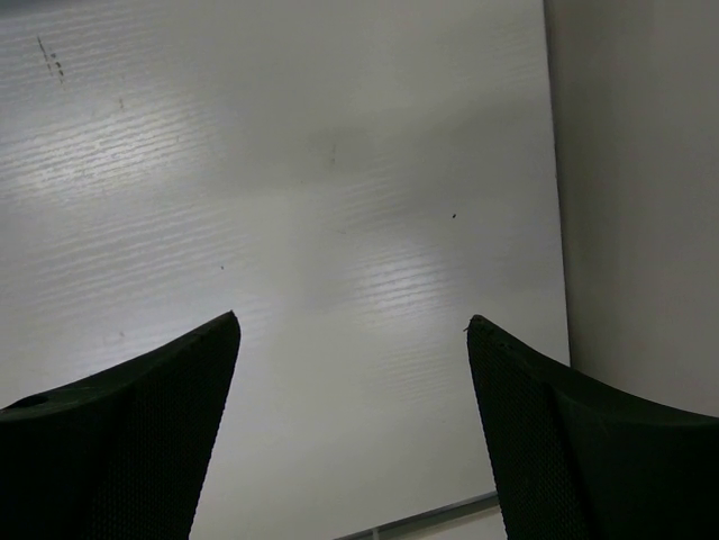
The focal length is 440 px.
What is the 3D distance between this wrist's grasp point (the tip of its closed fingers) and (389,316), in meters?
0.115

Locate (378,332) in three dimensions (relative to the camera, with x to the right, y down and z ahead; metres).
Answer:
(0.005, 0.039, 0.264)

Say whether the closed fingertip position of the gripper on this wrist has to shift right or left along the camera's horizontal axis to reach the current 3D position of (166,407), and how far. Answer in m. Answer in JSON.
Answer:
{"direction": "left", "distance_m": 0.039}

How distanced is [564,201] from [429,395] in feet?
0.476

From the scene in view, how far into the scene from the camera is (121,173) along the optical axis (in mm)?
214

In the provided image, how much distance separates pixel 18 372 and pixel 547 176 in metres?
0.313

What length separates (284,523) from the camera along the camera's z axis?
0.305 meters

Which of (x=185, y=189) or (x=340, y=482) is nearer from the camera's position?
(x=185, y=189)

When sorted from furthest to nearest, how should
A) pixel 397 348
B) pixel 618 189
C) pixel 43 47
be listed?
pixel 397 348 > pixel 618 189 > pixel 43 47

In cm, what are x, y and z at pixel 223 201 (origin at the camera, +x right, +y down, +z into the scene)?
(-7.5, -3.3, 22.6)

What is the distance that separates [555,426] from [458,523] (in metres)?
0.293

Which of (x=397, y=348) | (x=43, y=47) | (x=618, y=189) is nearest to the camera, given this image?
(x=43, y=47)

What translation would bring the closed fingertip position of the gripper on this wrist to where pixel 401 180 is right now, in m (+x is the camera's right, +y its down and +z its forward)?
(0.023, -0.065, 0.086)

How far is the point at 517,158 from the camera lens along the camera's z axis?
240 millimetres

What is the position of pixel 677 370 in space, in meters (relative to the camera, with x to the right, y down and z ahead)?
(0.160, 0.054, 0.225)

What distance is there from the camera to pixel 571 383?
0.088 meters

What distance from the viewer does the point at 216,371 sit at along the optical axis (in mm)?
128

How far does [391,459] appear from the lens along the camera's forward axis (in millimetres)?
299

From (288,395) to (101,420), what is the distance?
203mm

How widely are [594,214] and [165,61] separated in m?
0.233

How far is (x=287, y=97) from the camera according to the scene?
0.699 ft

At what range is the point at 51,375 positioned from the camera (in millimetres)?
244

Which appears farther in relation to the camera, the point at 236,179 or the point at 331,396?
the point at 331,396

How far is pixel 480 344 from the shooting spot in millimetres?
131

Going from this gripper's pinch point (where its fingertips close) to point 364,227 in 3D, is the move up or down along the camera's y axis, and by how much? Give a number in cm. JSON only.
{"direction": "up", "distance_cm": 4.0}

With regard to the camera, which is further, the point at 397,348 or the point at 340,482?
the point at 340,482

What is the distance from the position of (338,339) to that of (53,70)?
0.192 m
